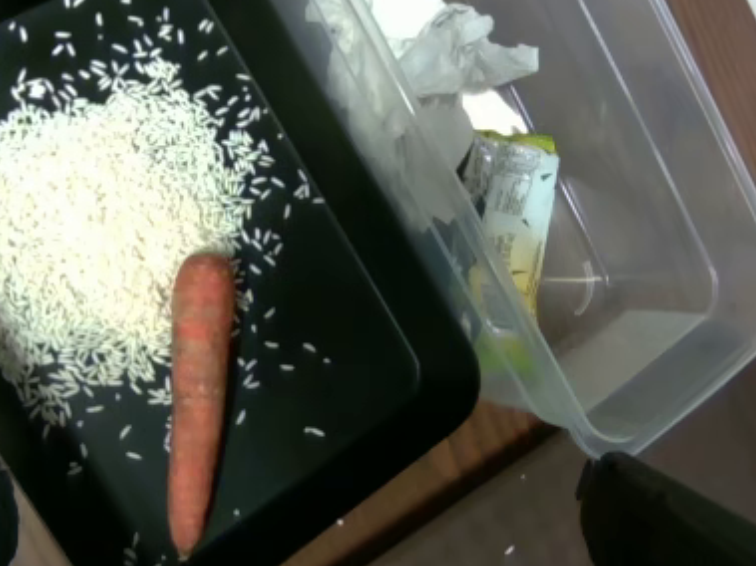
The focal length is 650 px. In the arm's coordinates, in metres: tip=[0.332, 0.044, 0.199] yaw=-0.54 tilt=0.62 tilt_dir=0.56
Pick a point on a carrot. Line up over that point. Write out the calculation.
Carrot: pixel (202, 309)
Where the gripper would land: (150, 376)
Offset right in the picture ≈ 0.018 m
Offset up in the picture ≈ 0.030 m
Picture right, in the arm's axes = (cos(yaw), sin(yaw)) = (cos(-0.54), sin(-0.54)) = (0.858, -0.514)
Picture up, in the arm's axes = (-sin(yaw), cos(yaw)) = (0.514, 0.858)
Move = offset right × picture right + offset up × picture up = 0.018 × (0.858, -0.514) + 0.030 × (0.514, 0.858) = (0.031, 0.016) m
Goal = tip + move = (0.332, 0.044) + (0.031, 0.016) = (0.363, 0.060) m
Length of the move = √(0.031² + 0.016²) = 0.035 m
Already lined up (within 0.02 m)? 0.035 ≥ 0.02, so no
